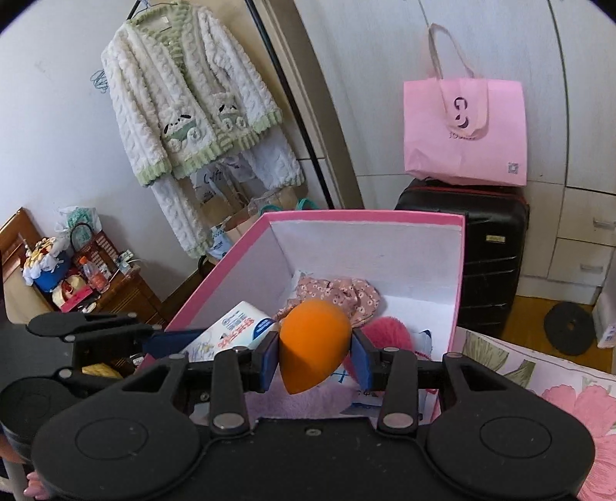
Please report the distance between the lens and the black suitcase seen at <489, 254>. 62.5 cm
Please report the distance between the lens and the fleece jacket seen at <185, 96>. 74.1 cm
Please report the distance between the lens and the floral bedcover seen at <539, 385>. 17.6 cm
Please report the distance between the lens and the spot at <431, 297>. 26.6 cm
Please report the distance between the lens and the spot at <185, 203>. 93.6 cm
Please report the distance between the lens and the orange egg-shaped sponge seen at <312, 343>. 12.8 cm
